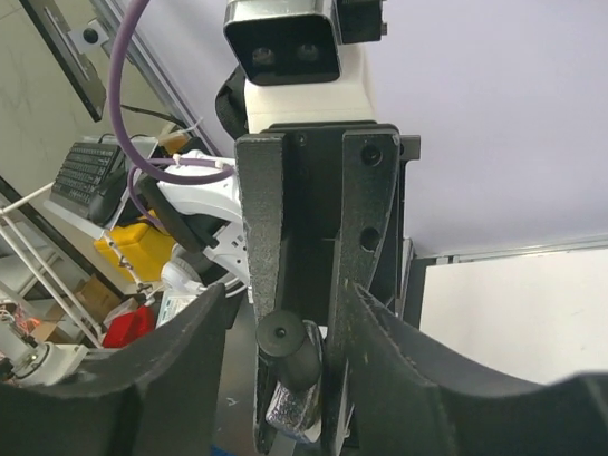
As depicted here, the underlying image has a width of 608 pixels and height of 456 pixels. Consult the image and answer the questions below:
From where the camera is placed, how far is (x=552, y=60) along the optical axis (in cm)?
57.9

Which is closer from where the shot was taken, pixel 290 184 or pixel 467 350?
pixel 290 184

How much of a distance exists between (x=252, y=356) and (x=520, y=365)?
0.449 m

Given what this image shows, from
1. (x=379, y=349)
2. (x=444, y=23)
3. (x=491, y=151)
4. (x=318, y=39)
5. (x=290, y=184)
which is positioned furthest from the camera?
(x=491, y=151)

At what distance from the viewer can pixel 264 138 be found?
0.179 m

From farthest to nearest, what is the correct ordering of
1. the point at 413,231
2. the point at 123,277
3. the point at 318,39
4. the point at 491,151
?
the point at 123,277
the point at 413,231
the point at 491,151
the point at 318,39

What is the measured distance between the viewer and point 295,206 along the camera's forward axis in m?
0.192

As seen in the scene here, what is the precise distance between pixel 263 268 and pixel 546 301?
1.983ft

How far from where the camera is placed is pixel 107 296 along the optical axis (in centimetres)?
268.0

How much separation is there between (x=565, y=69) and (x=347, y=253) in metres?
0.565

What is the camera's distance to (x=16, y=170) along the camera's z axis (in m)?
2.388

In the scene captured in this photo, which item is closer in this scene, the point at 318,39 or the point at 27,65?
the point at 318,39

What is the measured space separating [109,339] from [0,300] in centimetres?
71.3

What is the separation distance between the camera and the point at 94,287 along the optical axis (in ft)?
8.582

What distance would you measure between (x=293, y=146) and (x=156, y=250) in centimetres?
247.7

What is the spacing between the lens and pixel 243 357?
81.4cm

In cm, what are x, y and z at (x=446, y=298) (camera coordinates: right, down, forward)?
(23.7, 11.7, 72.6)

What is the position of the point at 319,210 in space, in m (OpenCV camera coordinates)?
(0.007, -0.008, 0.195)

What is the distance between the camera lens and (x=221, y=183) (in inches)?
16.17

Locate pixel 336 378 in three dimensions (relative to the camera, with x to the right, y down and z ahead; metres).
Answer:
(0.011, 0.054, 0.154)

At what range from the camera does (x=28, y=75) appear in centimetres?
234.9

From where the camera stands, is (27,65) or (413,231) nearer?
(413,231)

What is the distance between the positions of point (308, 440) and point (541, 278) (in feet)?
2.091
